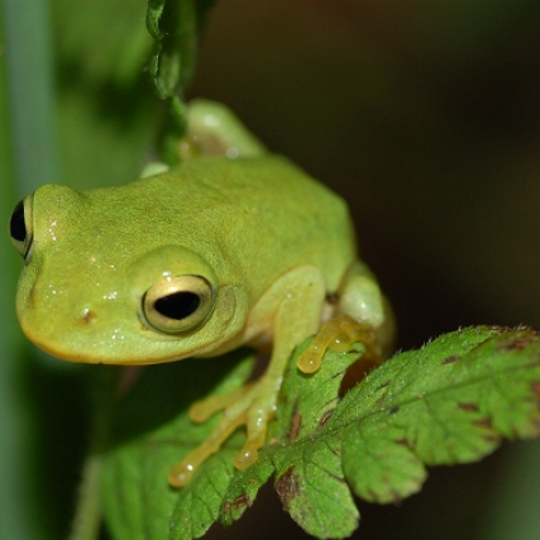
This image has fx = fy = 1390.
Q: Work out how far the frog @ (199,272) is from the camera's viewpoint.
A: 8.2 cm
